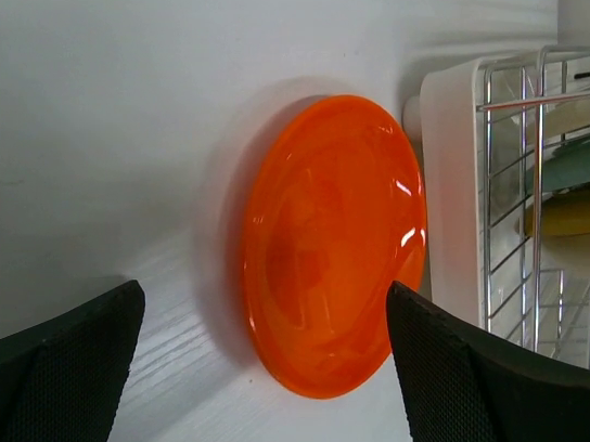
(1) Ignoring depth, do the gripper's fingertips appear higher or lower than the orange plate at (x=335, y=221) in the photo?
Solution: lower
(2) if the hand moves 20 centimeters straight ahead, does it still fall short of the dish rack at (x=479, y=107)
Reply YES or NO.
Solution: NO
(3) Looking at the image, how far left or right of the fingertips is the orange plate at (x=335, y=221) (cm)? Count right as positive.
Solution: 3.5
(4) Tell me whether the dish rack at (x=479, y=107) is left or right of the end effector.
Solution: right
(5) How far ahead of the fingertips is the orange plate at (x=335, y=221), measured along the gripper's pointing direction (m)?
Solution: 0.064
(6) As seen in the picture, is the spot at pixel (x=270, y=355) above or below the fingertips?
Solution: below
